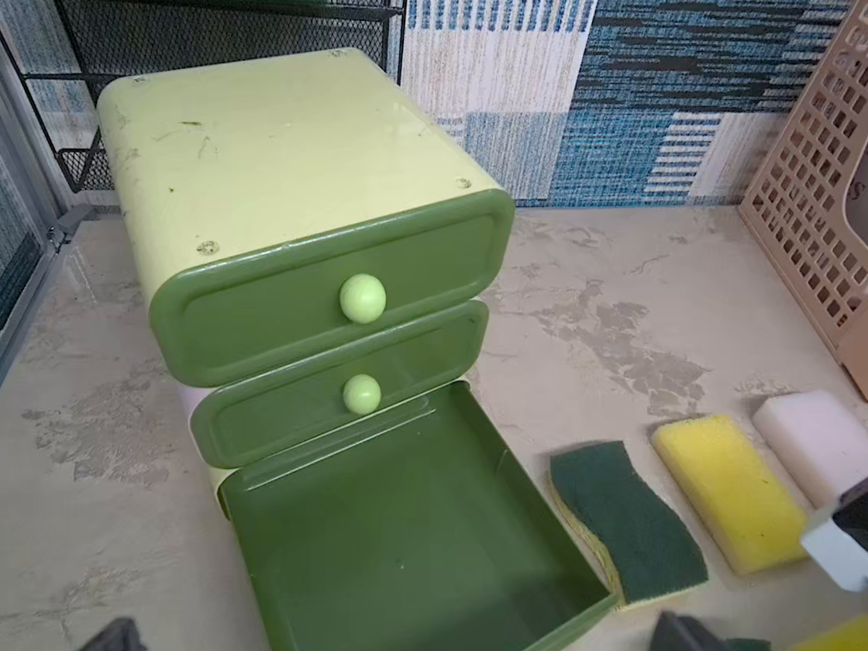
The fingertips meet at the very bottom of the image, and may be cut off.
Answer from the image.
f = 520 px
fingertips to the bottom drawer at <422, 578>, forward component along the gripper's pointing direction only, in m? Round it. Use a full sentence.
The approach depth from the fingertips to the bottom drawer at <422, 578> is about 0.19m.
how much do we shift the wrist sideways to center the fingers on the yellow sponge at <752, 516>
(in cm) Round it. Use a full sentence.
The lateral move that lines the hand up with the yellow sponge at <752, 516> is 26cm right.
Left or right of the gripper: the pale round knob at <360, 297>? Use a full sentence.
Aligning the TCP with the pale round knob at <360, 297> requires a shift to the left.
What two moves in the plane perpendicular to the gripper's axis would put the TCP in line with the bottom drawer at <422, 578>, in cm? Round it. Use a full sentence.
The sideways and vertical offset from the gripper's axis to the bottom drawer at <422, 578> is 1cm right and 21cm down.
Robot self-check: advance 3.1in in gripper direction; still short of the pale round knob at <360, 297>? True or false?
True
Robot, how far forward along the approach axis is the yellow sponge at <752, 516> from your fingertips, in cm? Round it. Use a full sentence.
Counting only the direction the gripper points, the yellow sponge at <752, 516> is ahead of the jaw tips by 23cm.
